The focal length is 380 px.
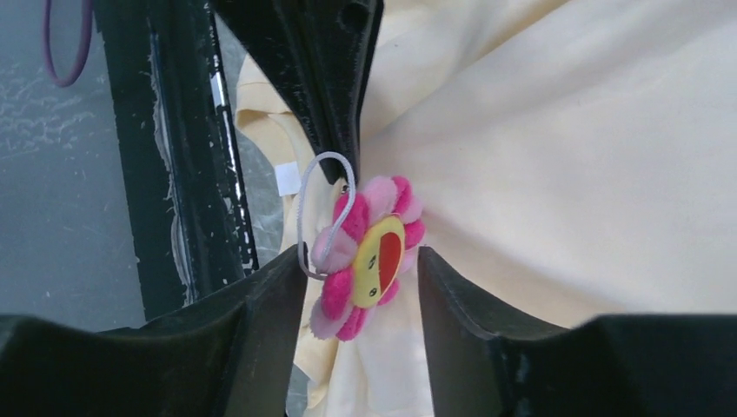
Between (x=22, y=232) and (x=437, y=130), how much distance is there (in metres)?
0.43

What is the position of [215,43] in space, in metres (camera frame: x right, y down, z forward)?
(-0.142, -0.145, 0.332)

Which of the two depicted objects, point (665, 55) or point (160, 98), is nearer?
point (665, 55)

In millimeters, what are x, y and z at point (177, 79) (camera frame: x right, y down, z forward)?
(-179, -115, 339)

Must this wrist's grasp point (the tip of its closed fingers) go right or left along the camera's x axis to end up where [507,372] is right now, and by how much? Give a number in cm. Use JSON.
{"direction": "right", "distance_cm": 2.3}

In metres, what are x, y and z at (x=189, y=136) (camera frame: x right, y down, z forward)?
(-0.164, -0.062, 0.331)

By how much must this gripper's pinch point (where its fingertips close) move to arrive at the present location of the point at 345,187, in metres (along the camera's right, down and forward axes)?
(-0.007, -0.027, 0.010)

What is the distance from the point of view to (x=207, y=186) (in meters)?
0.32

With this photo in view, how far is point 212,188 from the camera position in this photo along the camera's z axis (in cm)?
32.2

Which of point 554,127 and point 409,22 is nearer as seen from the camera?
point 554,127

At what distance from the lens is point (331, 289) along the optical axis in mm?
133

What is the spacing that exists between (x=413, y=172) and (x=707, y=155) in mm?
180

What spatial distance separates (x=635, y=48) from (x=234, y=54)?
304 millimetres

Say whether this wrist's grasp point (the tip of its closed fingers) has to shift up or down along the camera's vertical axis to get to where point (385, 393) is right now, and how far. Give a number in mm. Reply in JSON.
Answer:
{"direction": "down", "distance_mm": 115}

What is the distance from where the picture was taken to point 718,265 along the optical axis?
21.8 centimetres

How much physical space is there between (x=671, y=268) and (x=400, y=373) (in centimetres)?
18.4

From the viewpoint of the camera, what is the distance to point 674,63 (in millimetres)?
233

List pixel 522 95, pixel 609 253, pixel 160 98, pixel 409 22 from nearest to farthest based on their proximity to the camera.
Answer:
pixel 609 253
pixel 522 95
pixel 409 22
pixel 160 98

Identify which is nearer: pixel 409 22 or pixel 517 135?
pixel 517 135

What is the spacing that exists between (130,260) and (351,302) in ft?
0.95

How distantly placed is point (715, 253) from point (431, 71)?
209 mm

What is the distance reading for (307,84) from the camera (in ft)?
0.39

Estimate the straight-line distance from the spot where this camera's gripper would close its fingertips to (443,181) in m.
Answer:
0.13

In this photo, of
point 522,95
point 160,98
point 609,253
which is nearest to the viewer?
point 609,253

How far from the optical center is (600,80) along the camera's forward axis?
243 millimetres

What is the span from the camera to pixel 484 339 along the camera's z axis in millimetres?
58

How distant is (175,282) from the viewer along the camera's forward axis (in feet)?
1.06
